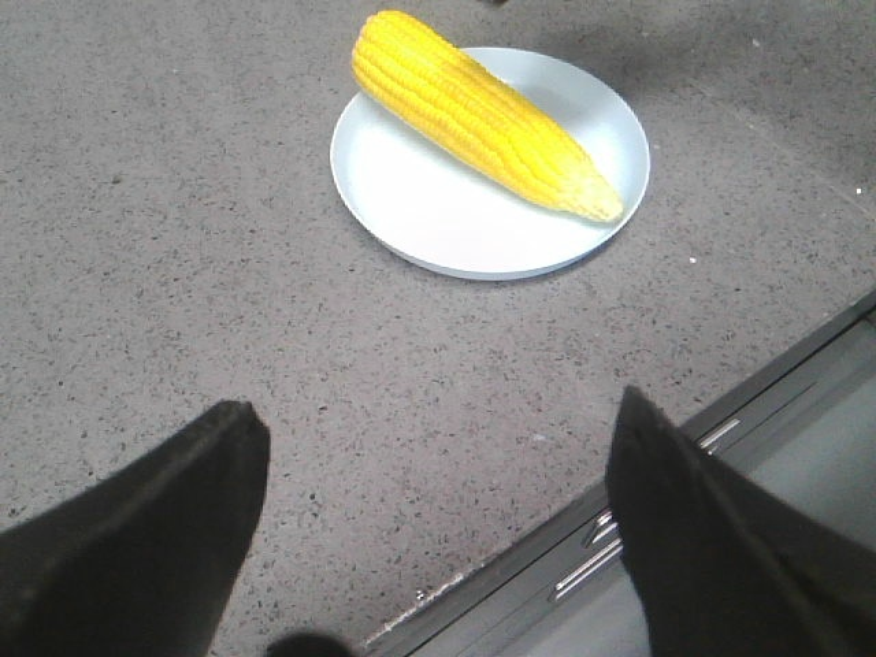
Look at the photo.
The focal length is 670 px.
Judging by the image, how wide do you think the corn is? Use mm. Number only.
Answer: 47
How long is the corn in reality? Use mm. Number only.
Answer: 178
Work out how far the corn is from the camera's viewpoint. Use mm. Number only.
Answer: 374
